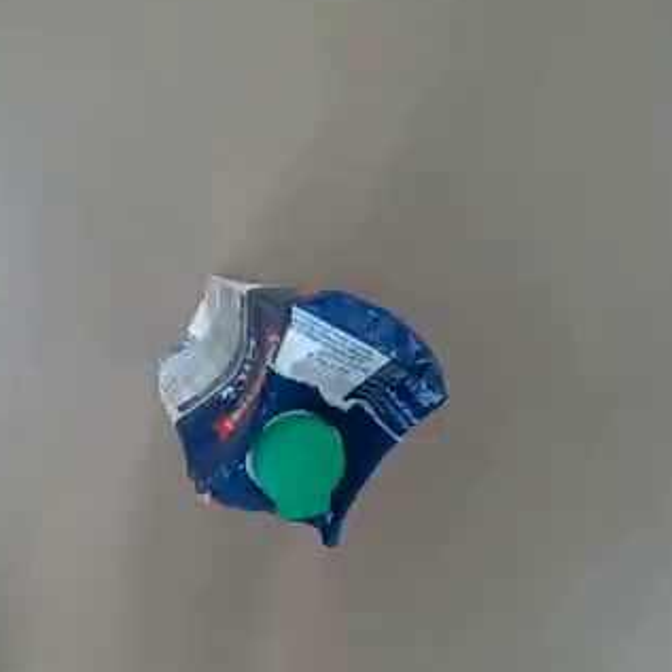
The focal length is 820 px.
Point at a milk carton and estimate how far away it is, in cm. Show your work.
Pixel: (297, 418)
Edge pixels: (228, 505), (353, 296)
Apparent size = sqrt((353 - 228)**2 + (505 - 296)**2) = 244 px
Real size ~ 8.6 cm
Distance = focal length * real size / apparent size = 820 * 8.6 / 244 = 28.9 cm
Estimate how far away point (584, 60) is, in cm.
45.0
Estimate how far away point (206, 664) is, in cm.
49.9
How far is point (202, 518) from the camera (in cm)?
47.9
